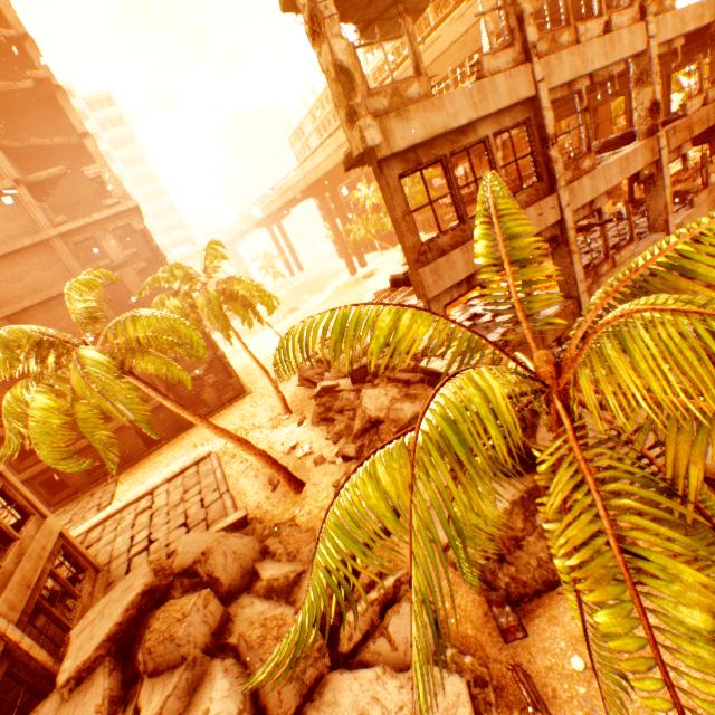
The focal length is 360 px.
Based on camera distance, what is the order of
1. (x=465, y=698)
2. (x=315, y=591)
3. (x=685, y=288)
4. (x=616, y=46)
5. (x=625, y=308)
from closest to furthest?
(x=625, y=308) → (x=685, y=288) → (x=315, y=591) → (x=465, y=698) → (x=616, y=46)

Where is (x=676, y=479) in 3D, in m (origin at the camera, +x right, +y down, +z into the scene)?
(2.37, 0.91, 2.65)

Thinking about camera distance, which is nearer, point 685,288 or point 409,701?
point 685,288

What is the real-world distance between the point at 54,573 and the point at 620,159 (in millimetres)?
22252

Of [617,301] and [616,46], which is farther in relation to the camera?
[616,46]

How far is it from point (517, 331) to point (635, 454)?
7183 millimetres

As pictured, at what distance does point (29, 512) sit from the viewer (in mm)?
12750

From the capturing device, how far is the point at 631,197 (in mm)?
16922

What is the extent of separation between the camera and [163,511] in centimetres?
1719

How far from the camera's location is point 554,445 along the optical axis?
311 cm

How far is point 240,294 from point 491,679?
61.1 feet

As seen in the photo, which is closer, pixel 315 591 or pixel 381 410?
pixel 315 591

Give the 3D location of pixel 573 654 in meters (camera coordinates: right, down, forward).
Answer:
(4.34, 5.95, 7.17)

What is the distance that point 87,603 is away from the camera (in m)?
12.7

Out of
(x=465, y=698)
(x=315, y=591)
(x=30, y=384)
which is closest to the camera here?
(x=315, y=591)

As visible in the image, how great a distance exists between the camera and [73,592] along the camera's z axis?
12430mm

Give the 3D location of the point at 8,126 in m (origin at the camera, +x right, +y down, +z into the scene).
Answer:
(-25.60, -16.92, 26.22)

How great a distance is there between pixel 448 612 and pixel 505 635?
1.34 m

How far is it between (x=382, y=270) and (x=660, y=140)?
182 ft

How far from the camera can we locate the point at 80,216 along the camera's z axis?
100 ft

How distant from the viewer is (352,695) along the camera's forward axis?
270 inches

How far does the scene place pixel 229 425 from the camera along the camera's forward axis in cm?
2528

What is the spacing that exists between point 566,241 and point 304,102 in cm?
8230
